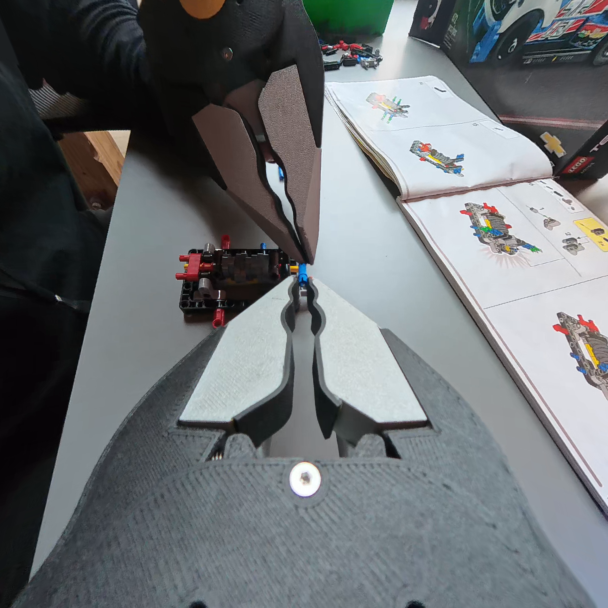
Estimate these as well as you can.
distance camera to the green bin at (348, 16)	45.7cm
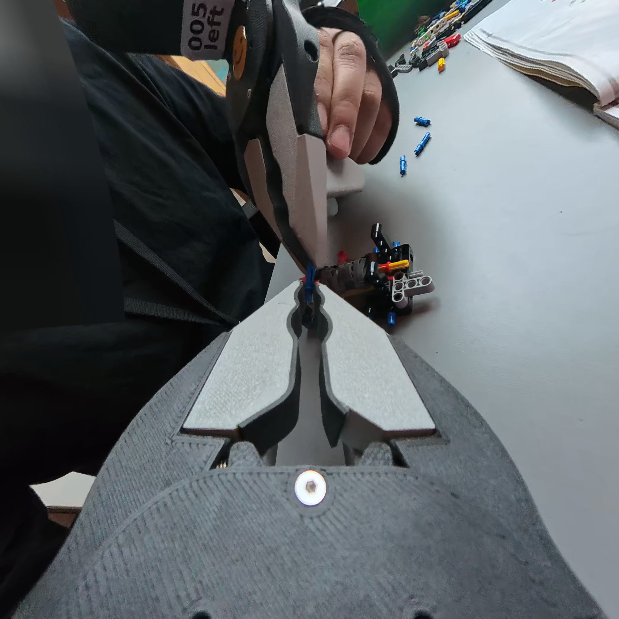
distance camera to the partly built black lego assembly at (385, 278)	16.8cm
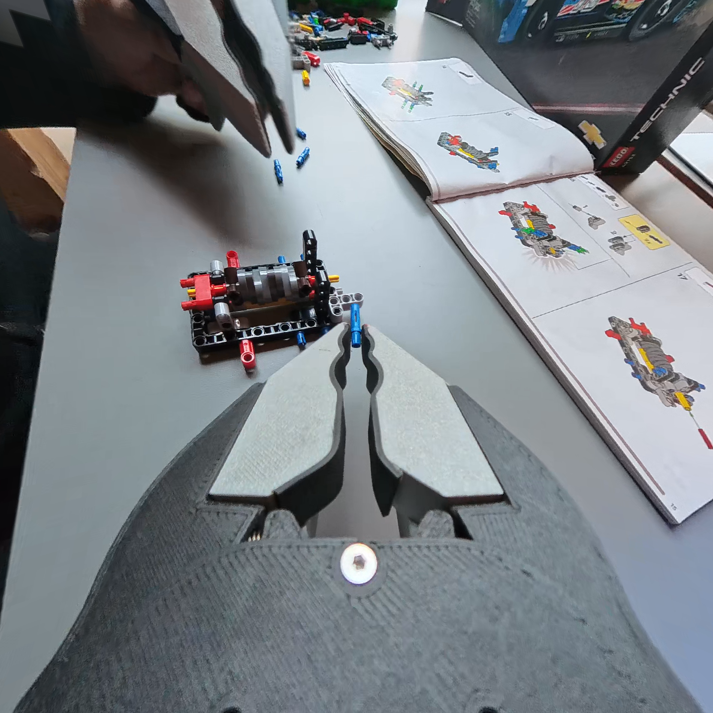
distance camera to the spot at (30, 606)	12.2cm
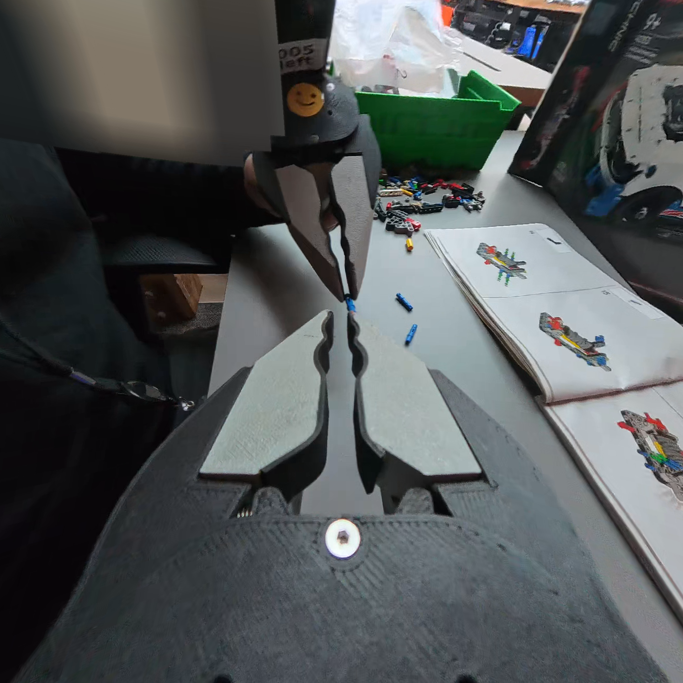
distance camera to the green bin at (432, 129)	46.3cm
